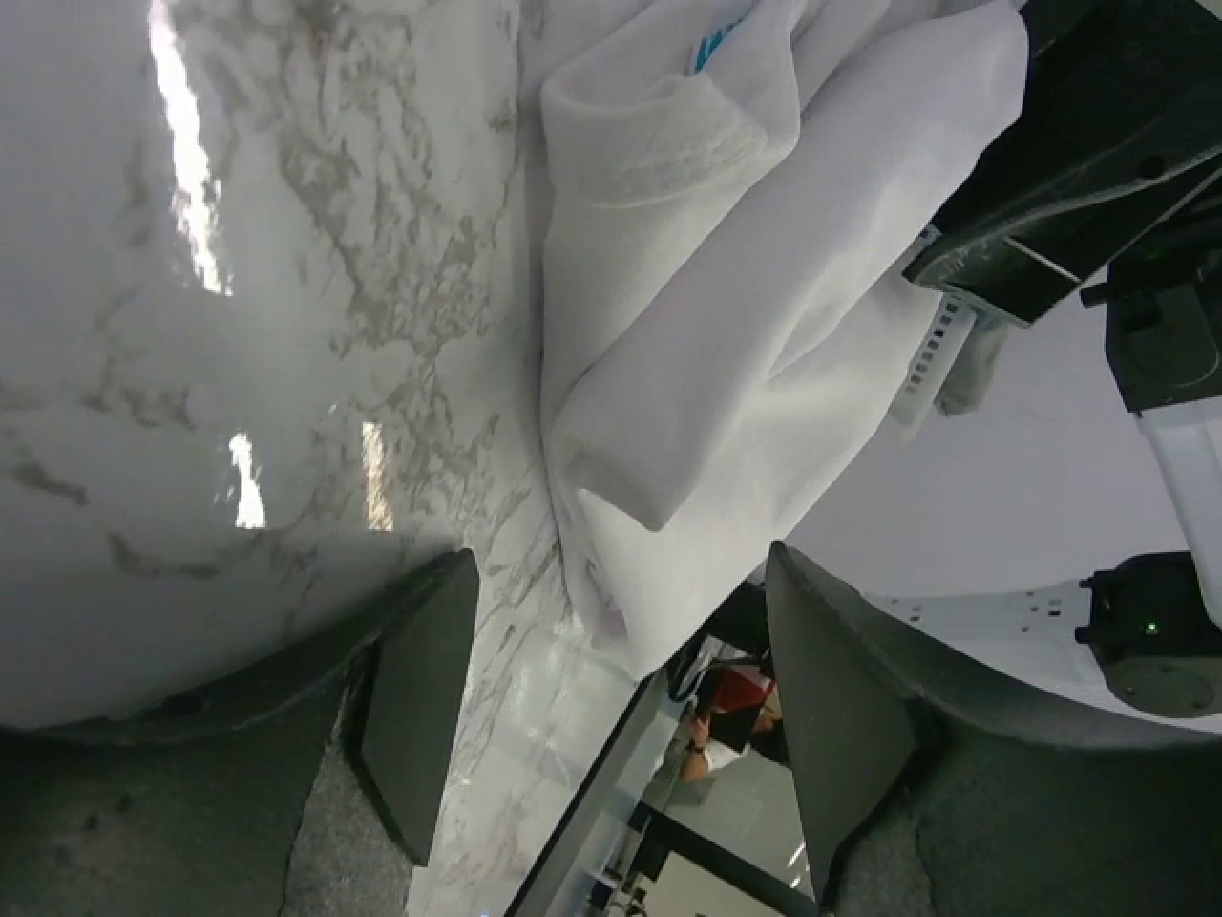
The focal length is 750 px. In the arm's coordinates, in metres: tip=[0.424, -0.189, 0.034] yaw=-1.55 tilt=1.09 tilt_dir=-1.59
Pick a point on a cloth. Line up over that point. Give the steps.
Cloth: pixel (736, 323)
Where the gripper would land: (497, 502)
Offset right in the picture: about 0.038 m
Offset up in the picture: about 0.032 m
Picture right, in the arm's axes = (cos(yaw), sin(yaw)) = (cos(-1.55), sin(-1.55)) = (0.021, -1.000)
Picture up, in the arm's axes = (-sin(yaw), cos(yaw)) = (1.000, 0.021)
Move = offset right * picture right + offset up * picture up = 0.038 * (0.021, -1.000) + 0.032 * (1.000, 0.021) = (0.033, -0.037) m
Goal = tip + move = (0.424, -0.189) + (0.033, -0.037) = (0.457, -0.226) m
Distance to move = sqrt(0.033^2 + (-0.037)^2) = 0.050 m
Already lined up (within 0.02 m)? 0.050 >= 0.02, so no
